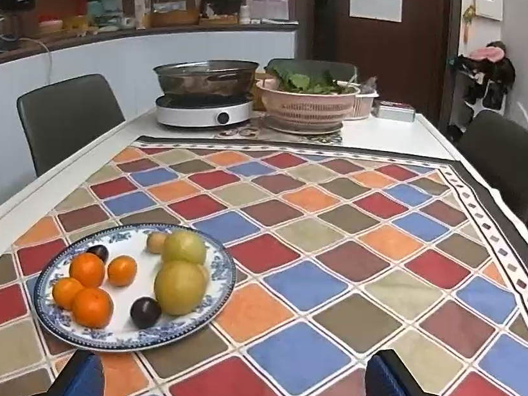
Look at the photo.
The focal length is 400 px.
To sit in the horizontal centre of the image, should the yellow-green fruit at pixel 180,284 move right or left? right
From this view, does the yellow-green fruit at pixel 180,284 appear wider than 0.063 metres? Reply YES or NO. NO
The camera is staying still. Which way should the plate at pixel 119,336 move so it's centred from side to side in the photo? right
